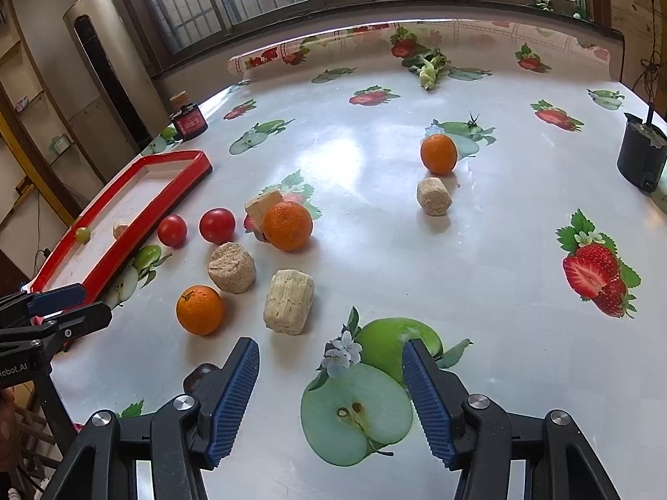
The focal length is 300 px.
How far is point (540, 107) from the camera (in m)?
0.289
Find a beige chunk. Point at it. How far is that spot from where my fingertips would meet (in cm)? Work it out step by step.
Where the fingertips would meet: pixel (331, 349), depth ≈ 12.9 cm
Beige chunk: pixel (288, 301), depth ≈ 17.1 cm
Ahead = object depth − fingertip depth = 17.1 − 12.9 = 4.2 cm
Right of the fingertips ≈ -2.4 cm
Down from the fingertips ≈ -1.6 cm
Distance = √(ahead² + right² + down²) = √(4.2² + (-2.4)² + (-1.6)²) = 5.1 cm
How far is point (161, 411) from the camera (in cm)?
6.9
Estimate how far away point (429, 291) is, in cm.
17.8
